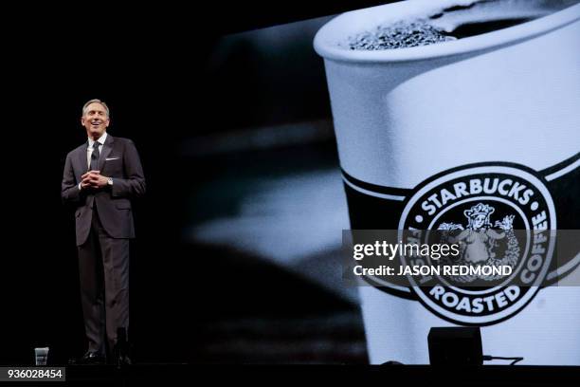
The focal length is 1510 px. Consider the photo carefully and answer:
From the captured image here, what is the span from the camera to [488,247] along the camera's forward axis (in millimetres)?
5875

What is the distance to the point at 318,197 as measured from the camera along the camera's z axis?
6.51 meters

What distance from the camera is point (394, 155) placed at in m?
5.63

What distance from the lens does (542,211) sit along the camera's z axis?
5.70 meters

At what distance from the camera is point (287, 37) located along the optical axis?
22.2 ft

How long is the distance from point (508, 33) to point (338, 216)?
4.91 feet

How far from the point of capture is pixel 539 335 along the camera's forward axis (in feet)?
18.4

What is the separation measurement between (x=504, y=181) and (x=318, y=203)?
3.37 feet

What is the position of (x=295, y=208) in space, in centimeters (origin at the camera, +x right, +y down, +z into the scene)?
(2, 6, 661)

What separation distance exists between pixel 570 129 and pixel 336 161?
1.24 metres

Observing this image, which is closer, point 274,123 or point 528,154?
point 528,154

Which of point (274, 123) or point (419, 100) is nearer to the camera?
point (419, 100)

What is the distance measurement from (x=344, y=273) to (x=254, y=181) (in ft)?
2.31

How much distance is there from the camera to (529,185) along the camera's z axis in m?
5.67

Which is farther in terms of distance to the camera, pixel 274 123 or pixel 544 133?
pixel 274 123

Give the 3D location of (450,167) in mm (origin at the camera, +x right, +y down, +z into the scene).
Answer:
(613, -99, 5766)

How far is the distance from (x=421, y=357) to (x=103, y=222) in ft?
4.86

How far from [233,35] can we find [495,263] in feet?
6.10

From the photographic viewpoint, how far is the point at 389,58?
5.36 m

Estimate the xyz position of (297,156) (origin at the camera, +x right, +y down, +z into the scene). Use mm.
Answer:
(31, -160, 6641)

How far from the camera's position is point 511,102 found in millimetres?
5602
